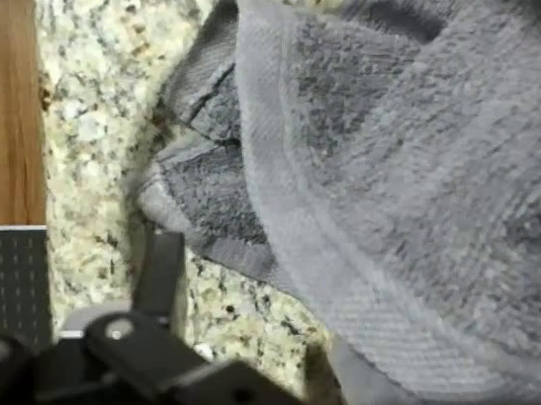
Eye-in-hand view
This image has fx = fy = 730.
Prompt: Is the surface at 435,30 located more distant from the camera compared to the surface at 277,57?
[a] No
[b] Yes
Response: [b]

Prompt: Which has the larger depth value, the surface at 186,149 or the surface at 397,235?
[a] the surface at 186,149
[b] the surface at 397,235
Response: [a]

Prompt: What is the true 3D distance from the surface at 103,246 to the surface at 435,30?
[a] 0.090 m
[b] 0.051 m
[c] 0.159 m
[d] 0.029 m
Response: [c]

